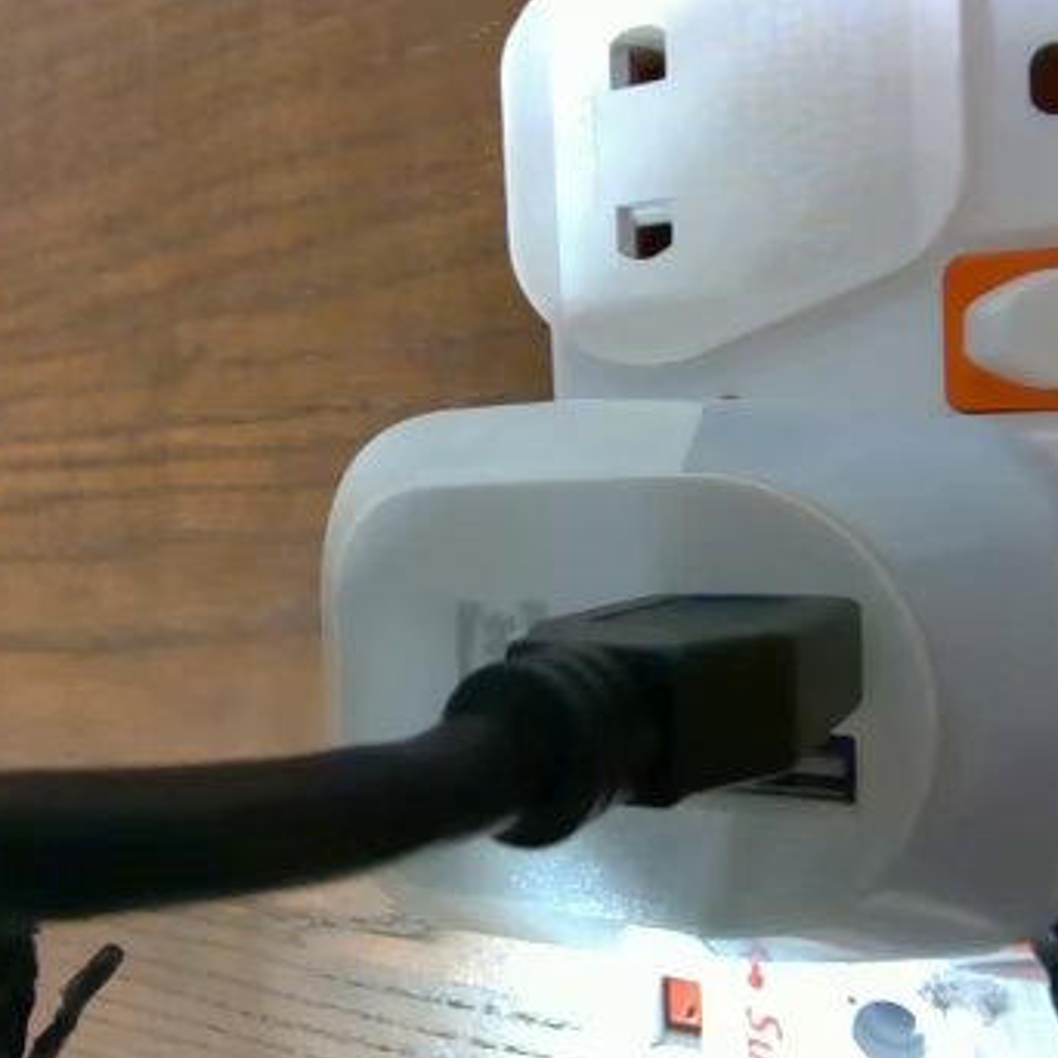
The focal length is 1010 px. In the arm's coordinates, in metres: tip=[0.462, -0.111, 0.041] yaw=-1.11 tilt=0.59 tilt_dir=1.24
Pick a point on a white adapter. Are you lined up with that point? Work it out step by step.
White adapter: pixel (858, 193)
Going straight down, the gripper lands at: (492, 917)
Error right in the image ≈ 0.030 m
Error up in the image ≈ 0.070 m
Image right, in the arm's axes = (cos(yaw), sin(yaw)) = (cos(-1.11), sin(-1.11)) = (0.445, -0.896)
Image up, in the arm's axes = (-sin(yaw), cos(yaw)) = (0.896, 0.445)
Move = error right · image right + error up · image up = 0.030 · (0.445, -0.896) + 0.070 · (0.896, 0.445) = (0.076, 0.004) m
Goal = tip + move = (0.462, -0.111) + (0.076, 0.004) = (0.538, -0.107) m
Distance to move = √(0.076² + 0.004²) = 0.076 m
Lined up (within 0.02 m)? 0.076 ≥ 0.02, so no
